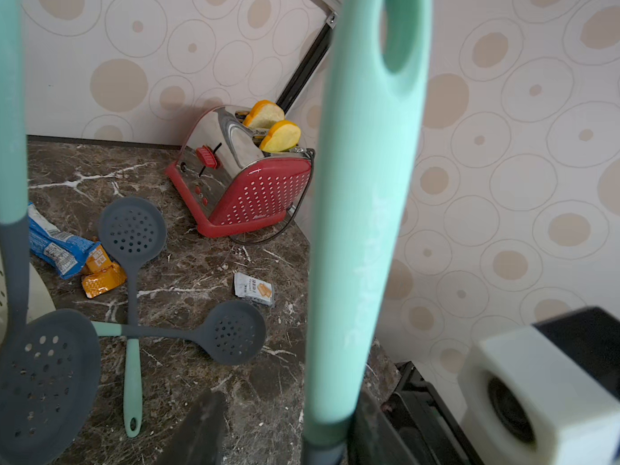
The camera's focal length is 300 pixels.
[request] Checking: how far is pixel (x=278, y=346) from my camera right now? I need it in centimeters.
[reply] approx. 55.1 cm
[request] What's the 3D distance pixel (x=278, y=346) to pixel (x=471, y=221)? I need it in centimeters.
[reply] approx. 48.1 cm
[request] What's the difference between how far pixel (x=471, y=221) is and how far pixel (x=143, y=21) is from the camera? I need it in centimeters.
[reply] approx. 19.3 cm
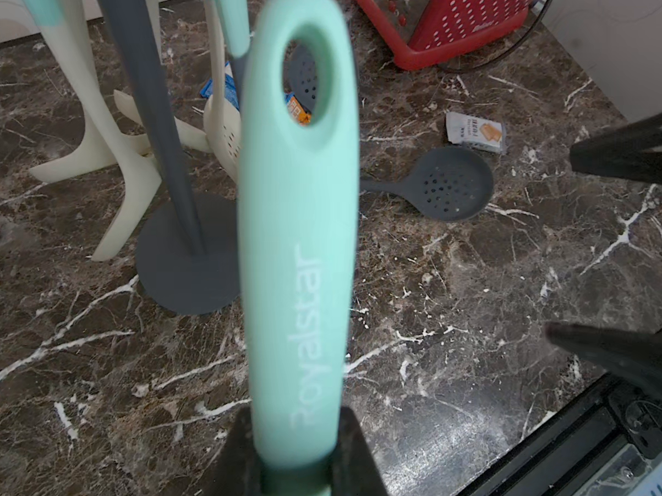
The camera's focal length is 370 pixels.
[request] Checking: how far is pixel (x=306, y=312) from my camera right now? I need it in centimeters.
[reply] approx. 6.3 cm
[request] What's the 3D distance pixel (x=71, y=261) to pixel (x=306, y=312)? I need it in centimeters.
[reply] approx. 43.6 cm
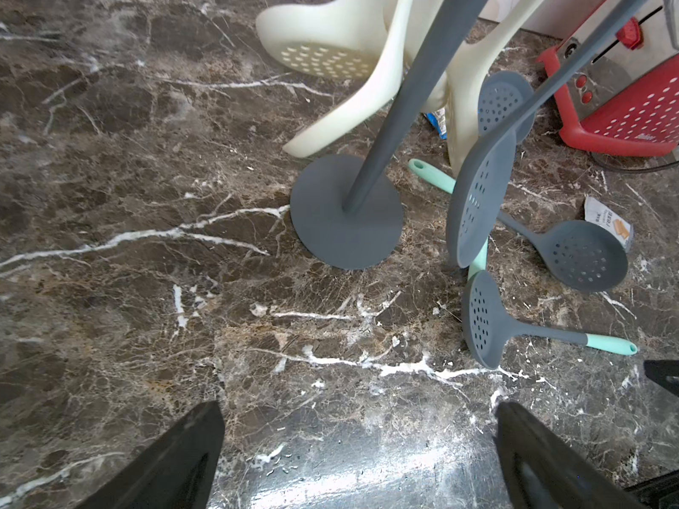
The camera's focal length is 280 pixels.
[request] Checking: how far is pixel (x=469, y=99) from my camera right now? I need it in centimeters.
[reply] approx. 19.5 cm
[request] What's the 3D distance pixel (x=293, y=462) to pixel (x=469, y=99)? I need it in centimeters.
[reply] approx. 32.0 cm
